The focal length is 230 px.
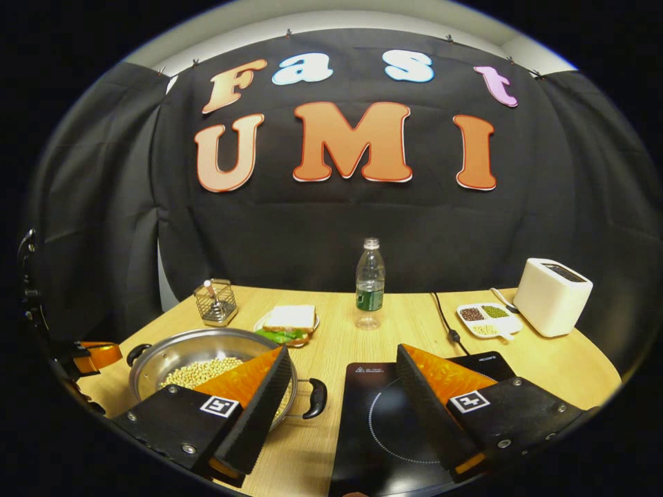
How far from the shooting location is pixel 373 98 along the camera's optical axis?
55.7 centimetres

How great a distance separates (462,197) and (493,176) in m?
0.164

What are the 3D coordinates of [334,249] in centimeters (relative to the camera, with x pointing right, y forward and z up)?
(1.0, 71.2, -0.4)

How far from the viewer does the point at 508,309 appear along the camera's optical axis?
0.452 m

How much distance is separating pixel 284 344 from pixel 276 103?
81.3 centimetres

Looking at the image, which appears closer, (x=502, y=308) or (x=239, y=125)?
(x=502, y=308)

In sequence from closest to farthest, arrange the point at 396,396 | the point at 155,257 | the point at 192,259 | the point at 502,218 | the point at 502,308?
the point at 396,396 < the point at 502,308 < the point at 502,218 < the point at 155,257 < the point at 192,259

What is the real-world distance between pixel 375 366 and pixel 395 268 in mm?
450

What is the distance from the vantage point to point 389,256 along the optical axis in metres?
0.695

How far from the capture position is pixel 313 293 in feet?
2.278

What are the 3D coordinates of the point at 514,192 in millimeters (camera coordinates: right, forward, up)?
(643, 557, 231)

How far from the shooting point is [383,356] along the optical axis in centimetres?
38.2

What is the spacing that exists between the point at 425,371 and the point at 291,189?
2.185 ft

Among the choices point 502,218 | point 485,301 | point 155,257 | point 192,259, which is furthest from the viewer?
point 192,259

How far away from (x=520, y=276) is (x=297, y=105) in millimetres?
1088

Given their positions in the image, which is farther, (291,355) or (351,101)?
(351,101)

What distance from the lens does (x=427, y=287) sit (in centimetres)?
70.4

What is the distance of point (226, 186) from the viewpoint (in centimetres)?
68.6

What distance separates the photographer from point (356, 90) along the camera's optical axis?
55.4 cm

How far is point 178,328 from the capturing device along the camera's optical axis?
0.427 meters

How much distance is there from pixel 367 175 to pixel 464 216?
35.0cm

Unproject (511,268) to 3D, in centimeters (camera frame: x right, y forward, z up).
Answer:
(68.2, 63.1, -8.3)

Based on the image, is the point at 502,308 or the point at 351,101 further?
the point at 351,101
